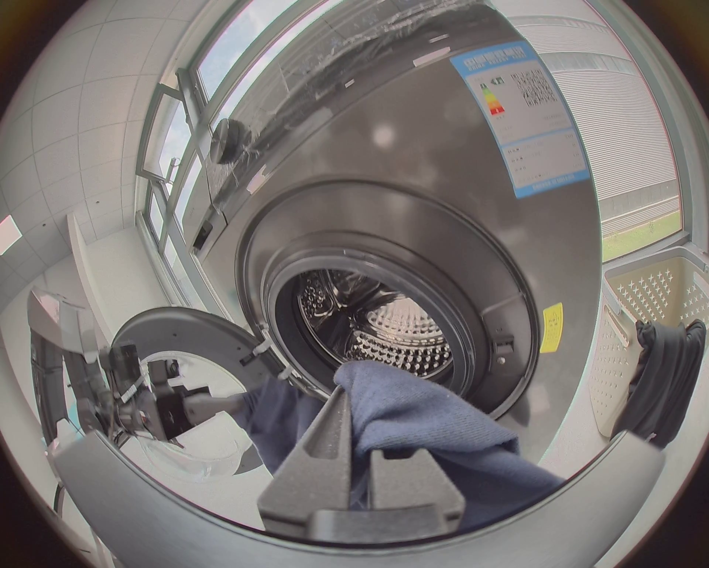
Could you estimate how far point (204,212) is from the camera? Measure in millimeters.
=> Maybe 244 millimeters.
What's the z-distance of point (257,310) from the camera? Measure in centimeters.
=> Depth: 33.0 centimeters.
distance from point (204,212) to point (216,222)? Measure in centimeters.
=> That's roughly 2.9 centimeters.
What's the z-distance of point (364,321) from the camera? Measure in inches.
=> Its depth is about 24.8 inches.
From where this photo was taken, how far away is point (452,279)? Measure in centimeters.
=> Close to 15.8 centimeters.
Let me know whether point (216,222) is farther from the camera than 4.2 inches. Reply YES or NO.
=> YES
